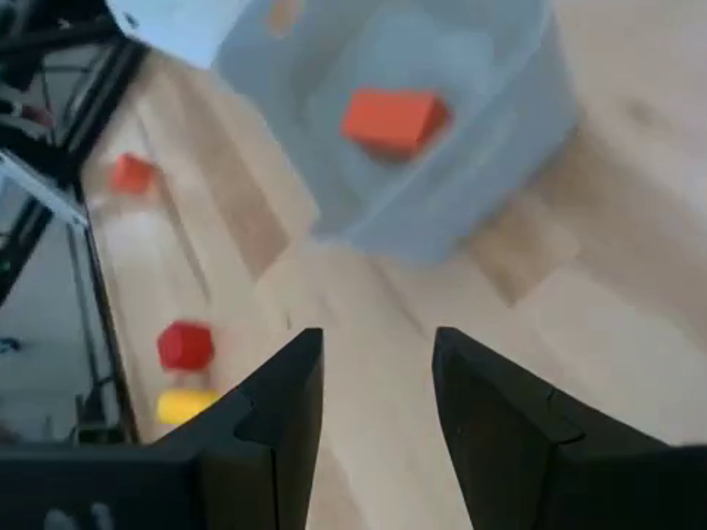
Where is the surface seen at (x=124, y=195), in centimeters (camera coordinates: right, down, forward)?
(-26.2, -8.0, 53.5)

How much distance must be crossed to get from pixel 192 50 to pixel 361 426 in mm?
385

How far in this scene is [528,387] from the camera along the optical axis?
75mm

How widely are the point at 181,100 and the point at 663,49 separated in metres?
0.43

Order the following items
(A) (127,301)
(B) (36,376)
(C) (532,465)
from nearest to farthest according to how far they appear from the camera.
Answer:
1. (C) (532,465)
2. (A) (127,301)
3. (B) (36,376)

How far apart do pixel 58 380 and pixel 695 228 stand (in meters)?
2.75

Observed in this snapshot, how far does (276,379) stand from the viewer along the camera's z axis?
7.8cm

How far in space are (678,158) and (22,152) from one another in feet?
2.24

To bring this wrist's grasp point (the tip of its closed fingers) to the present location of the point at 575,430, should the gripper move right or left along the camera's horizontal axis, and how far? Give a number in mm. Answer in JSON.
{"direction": "right", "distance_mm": 22}

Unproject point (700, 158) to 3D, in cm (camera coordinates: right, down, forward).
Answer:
(14.4, -4.4, 20.2)

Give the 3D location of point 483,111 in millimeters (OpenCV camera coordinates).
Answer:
(49, -58, 183)

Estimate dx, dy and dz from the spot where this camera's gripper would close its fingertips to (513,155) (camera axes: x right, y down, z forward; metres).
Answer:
(0.066, -0.069, 0.109)

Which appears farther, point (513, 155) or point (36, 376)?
point (36, 376)

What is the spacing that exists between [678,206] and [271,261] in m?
0.25

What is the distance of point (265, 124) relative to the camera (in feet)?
0.98

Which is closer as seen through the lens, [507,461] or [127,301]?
[507,461]

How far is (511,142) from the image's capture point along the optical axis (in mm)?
210

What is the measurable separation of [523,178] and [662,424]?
12.3cm

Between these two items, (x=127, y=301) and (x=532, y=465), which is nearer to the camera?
(x=532, y=465)

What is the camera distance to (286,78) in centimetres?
34.1

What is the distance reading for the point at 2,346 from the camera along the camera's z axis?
2720mm

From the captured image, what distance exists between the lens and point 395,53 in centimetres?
32.0

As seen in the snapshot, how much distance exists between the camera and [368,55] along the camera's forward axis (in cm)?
33.3

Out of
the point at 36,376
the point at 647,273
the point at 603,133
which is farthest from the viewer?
the point at 36,376

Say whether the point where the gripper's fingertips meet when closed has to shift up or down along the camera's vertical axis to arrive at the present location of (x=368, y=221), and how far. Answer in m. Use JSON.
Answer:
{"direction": "up", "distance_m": 0.037}

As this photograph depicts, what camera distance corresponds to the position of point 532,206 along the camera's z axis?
24.1 cm

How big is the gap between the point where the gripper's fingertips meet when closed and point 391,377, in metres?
0.17
